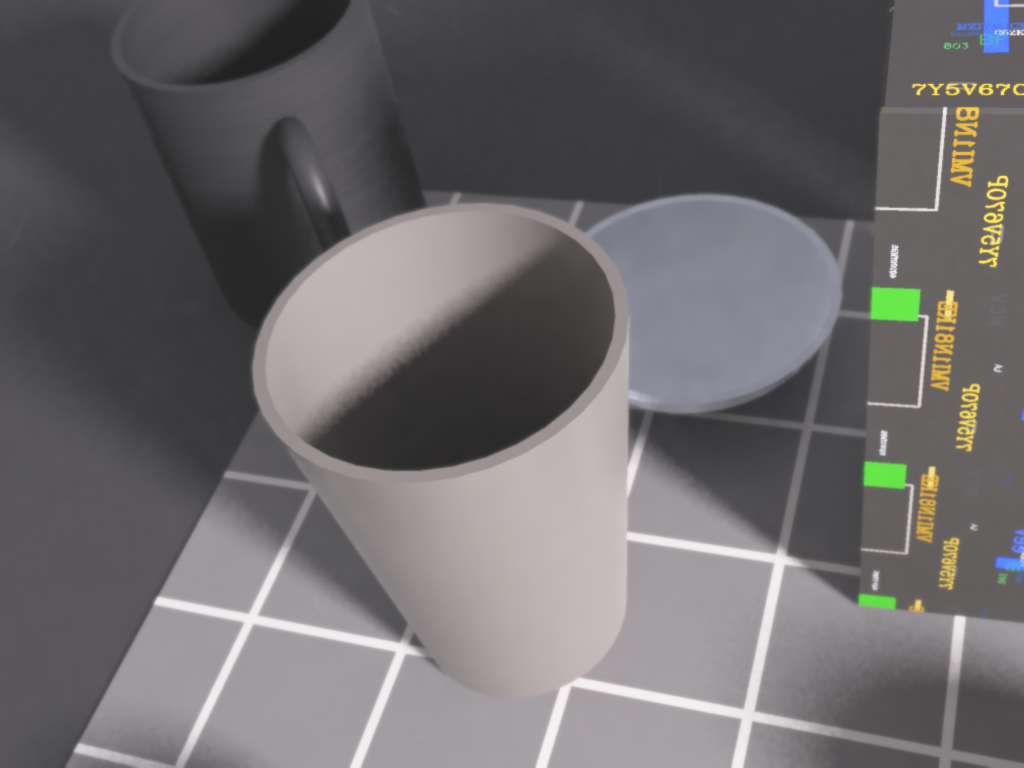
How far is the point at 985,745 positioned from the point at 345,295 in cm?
19.2

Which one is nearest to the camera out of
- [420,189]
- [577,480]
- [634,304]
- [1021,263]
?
[1021,263]

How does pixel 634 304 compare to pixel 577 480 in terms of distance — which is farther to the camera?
pixel 634 304

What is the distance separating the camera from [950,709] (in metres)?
0.330

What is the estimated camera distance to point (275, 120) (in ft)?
1.297

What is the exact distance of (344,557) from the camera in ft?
1.294

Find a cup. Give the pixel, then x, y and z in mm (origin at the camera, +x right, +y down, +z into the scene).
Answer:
[455,386], at (-15, 1, 352)

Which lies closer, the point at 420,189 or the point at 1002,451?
the point at 1002,451

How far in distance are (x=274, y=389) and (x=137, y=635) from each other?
0.439 ft

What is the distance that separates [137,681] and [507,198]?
0.726 ft

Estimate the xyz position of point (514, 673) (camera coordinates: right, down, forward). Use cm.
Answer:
(0.1, 7.5, 34.0)

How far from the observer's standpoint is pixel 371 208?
0.435 meters

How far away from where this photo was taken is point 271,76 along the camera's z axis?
385mm

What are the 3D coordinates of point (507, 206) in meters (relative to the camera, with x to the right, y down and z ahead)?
(-0.001, -0.043, 0.314)

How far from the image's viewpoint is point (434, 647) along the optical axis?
0.342 meters

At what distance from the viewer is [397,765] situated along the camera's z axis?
34.6 centimetres

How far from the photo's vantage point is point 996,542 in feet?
1.044

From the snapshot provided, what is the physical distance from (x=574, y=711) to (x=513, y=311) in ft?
0.353
